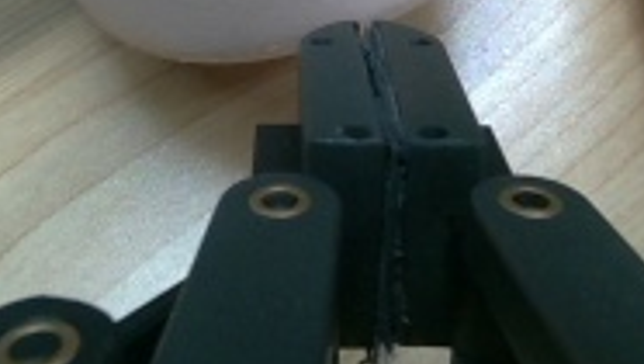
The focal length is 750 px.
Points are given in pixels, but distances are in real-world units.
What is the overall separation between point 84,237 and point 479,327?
0.091 metres

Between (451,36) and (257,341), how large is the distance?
0.381ft

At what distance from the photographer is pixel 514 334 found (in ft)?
0.221

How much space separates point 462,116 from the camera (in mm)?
86

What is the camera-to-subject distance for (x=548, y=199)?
3.05 inches

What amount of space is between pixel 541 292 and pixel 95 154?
0.360 feet

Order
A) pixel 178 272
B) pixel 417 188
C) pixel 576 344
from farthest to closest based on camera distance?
pixel 178 272
pixel 417 188
pixel 576 344

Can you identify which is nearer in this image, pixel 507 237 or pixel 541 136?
pixel 507 237

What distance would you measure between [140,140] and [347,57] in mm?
68

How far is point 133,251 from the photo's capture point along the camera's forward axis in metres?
0.146

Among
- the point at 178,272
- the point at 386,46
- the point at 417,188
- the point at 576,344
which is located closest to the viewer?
the point at 576,344

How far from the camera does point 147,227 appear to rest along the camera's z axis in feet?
0.483

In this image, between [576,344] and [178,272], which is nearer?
[576,344]

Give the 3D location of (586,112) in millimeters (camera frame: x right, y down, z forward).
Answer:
(55, -15, 156)

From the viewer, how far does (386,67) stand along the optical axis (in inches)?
3.85

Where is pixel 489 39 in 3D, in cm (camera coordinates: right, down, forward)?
(3.6, -3.1, 16.1)

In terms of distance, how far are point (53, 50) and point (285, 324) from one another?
120 mm

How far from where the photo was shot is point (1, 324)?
0.210ft

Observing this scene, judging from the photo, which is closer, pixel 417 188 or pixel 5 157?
pixel 417 188

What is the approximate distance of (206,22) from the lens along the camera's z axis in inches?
4.93

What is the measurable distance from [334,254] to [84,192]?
3.68 inches

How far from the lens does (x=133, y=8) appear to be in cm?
12.7

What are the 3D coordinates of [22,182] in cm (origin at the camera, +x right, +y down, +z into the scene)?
(-6.0, 0.0, 15.0)
